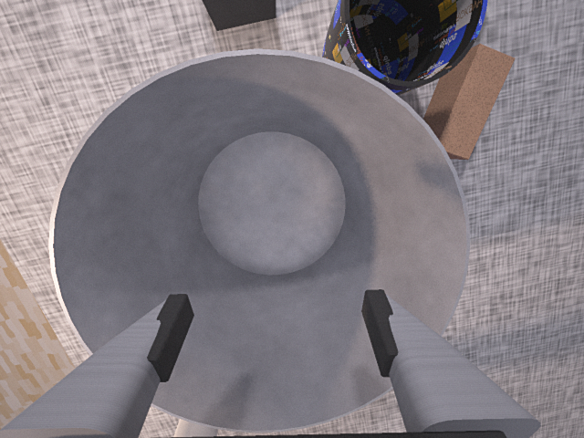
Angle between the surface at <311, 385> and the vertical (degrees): 3 deg
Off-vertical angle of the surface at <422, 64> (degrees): 2 deg
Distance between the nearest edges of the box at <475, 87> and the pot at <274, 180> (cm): 8.0 cm
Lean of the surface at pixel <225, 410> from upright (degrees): 2 deg
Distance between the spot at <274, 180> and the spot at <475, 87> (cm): 22.0 cm
